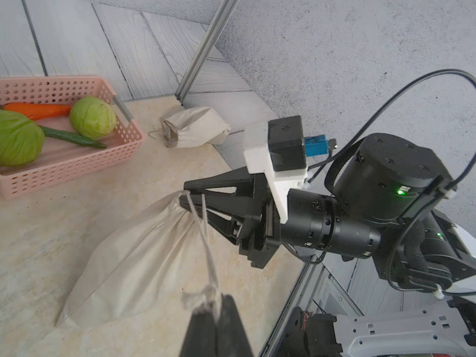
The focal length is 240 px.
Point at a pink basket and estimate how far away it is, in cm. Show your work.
Location: (67, 166)
Endpoints: (33, 77), (67, 180)
Apparent size = sqrt((67 - 33)^2 + (180 - 77)^2) = 108 px
True size ≈ 21.8 cm
Distance = focal length * true size / apparent size = 240 * 21.8 / 108 = 48.4 cm
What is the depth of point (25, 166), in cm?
46.0
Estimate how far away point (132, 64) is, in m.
0.67
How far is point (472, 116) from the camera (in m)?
0.51
